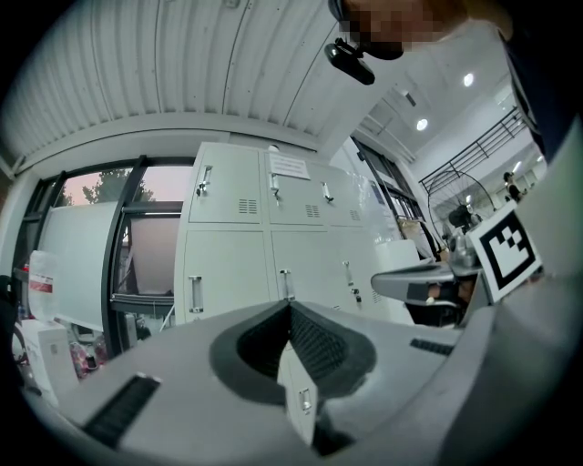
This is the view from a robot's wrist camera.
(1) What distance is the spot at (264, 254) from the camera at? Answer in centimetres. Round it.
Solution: 46 centimetres
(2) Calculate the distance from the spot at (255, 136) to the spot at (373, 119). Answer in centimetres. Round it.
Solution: 382 centimetres
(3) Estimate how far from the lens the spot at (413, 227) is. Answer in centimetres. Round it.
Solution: 174 centimetres
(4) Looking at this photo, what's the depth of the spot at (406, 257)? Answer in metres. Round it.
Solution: 0.70 metres
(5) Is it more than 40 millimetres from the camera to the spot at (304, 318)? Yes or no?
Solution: Yes
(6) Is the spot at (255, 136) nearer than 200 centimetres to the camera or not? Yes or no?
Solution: Yes
